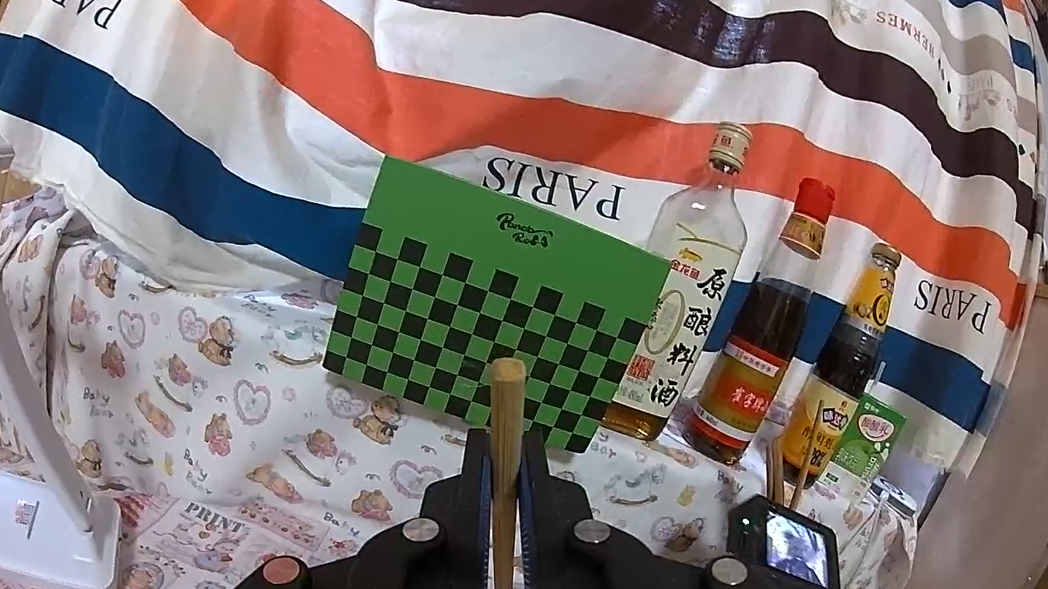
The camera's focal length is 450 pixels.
The green chequered box has a width of 0.17 m.
Depth-wise, of the green chequered box and the small green carton, the nearer is the green chequered box.
